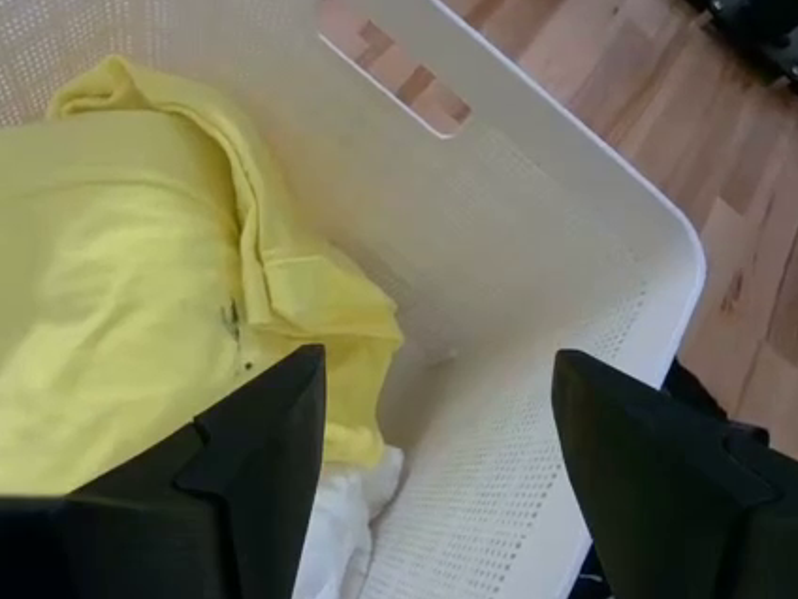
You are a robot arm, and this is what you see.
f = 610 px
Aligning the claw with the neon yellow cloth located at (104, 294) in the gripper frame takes 12 cm left and 3 cm down.
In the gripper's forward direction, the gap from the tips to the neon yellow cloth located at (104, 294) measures 11 cm.
